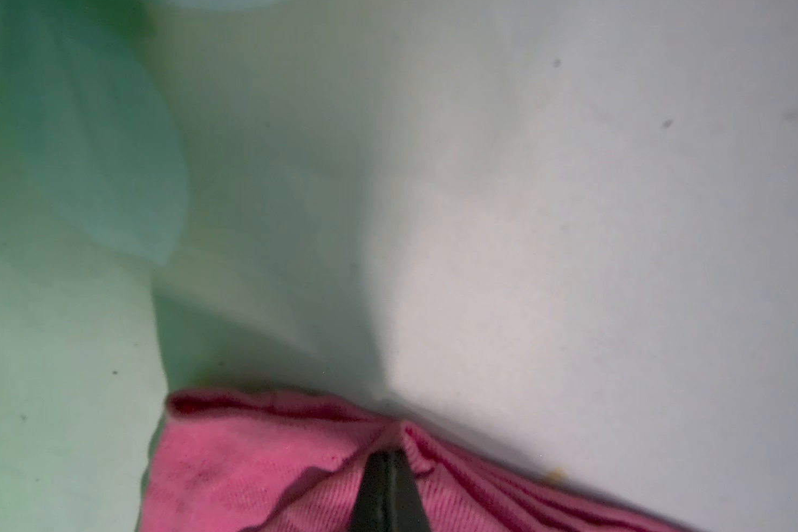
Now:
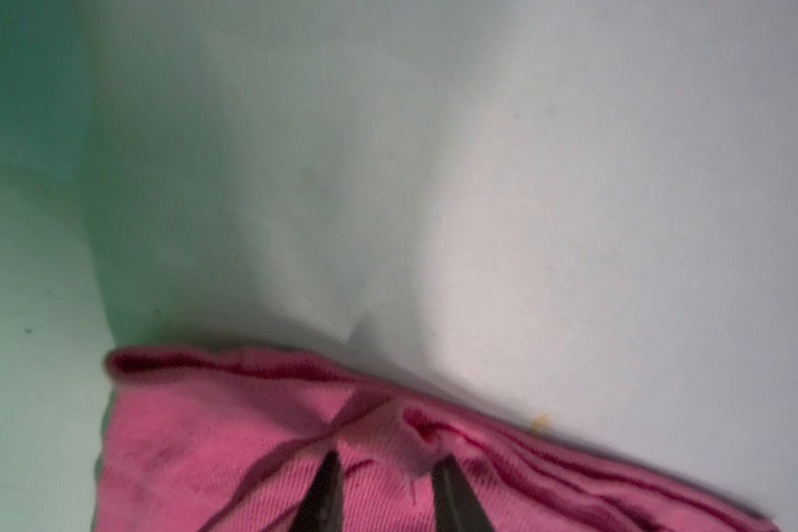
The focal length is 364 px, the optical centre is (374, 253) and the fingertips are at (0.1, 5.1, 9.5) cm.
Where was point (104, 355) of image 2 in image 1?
[165, 396]
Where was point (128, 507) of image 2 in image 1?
[169, 518]
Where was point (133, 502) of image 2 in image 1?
[174, 513]
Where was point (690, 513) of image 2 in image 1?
out of view
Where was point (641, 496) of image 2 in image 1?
out of view
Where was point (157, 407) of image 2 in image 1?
[199, 435]
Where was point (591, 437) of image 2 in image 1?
[603, 489]
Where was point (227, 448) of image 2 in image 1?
[257, 473]
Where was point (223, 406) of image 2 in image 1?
[257, 439]
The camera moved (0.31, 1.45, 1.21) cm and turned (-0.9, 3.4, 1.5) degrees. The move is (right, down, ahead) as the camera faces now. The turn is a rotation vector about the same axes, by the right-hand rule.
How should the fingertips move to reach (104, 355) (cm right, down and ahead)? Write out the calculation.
Same point in image 1: (165, 396)
Lens distortion: small, but non-square pixels can throw off triangulation
Depth ≈ 8.8 cm
Right of the camera ≈ -6.5 cm
Down from the camera ≈ 2.3 cm
Offset = (right, down, depth) - fingertips = (-6.5, 2.3, 8.8) - (0.1, 5.1, 9.5) = (-6.6, -2.8, -0.7) cm
If I closed now, would that point be between the fingertips? no
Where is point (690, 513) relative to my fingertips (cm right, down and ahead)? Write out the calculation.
Same point in image 1: out of view, so can't triangulate
Depth ≈ 10.8 cm
Right of the camera ≈ 9.4 cm
Down from the camera ≈ 7.2 cm
Offset = (right, down, depth) - fingertips = (9.4, 7.2, 10.8) - (0.1, 5.1, 9.5) = (9.3, 2.1, 1.3) cm
If I closed now, would that point be between the fingertips? no
